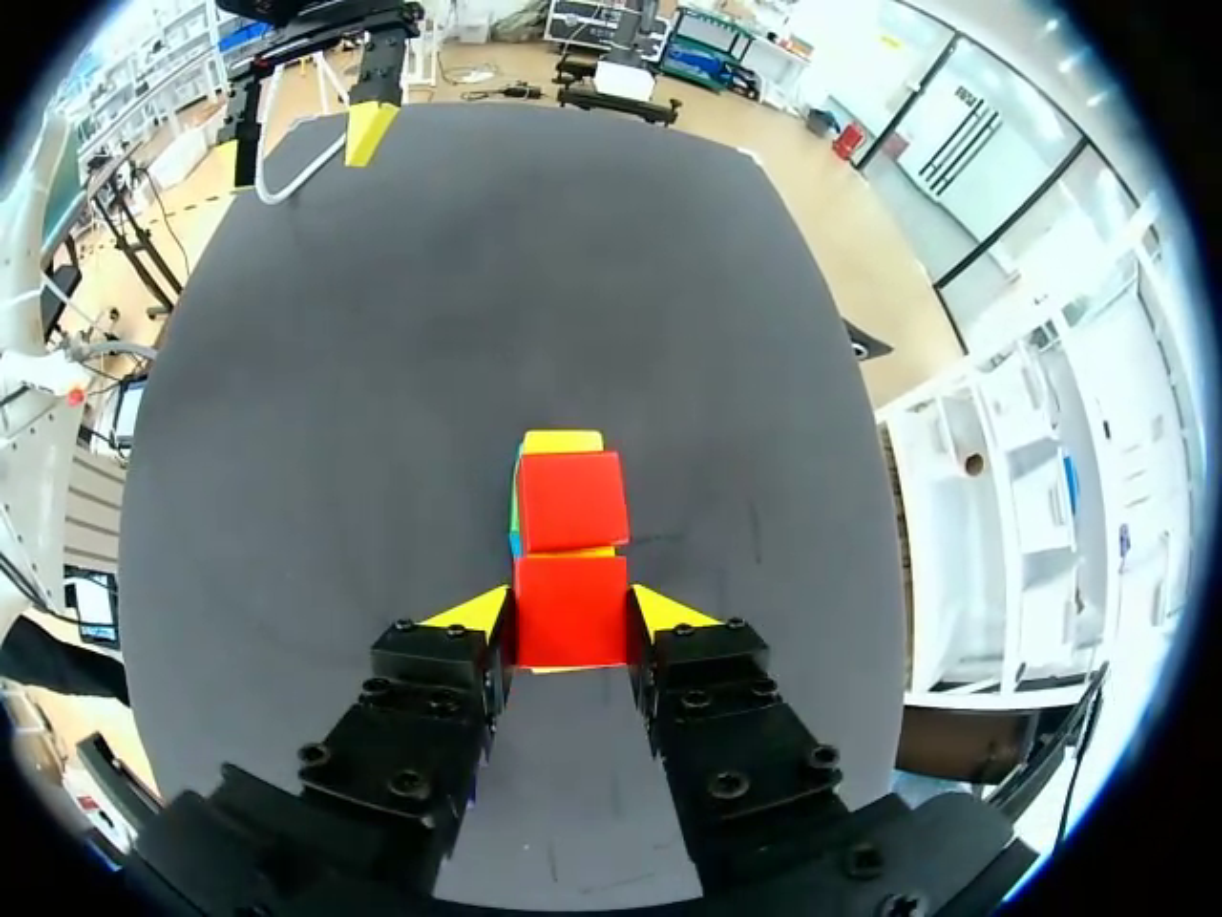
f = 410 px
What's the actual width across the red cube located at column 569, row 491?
It measures about 1.1 in.
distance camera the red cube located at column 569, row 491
Depth: 4.3 in.
